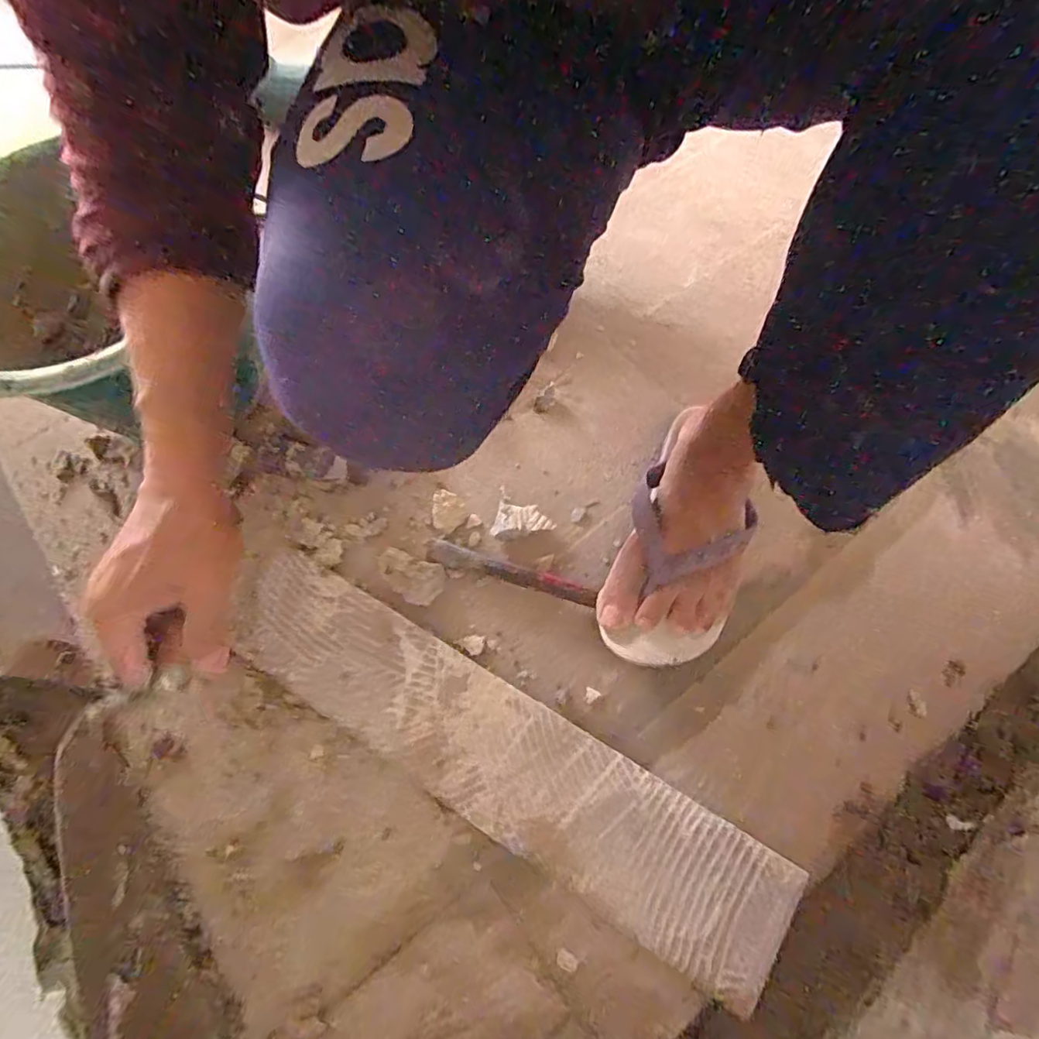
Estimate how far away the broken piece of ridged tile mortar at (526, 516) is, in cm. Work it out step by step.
Edge pixels: (495, 516), (554, 528)
Real span ≈ 5.5 cm
Apparent span = √((554 − 495)² + (528 − 516)²) = 60 px
Focal length ≈ 570 px
Distance from the camera = focal length × real span ÷ apparent span = 570 × 5.5 ÷ 60 = 52.2 cm
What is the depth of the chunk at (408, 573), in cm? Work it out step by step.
Edge pixels: (377, 563), (443, 590)
Real span ≈ 6.0 cm
Apparent span = √((443 − 377)² + (590 − 563)²) = 71 px
Distance from the camera = focal length × real span ÷ apparent span = 570 × 6.0 ÷ 71 = 48.2 cm
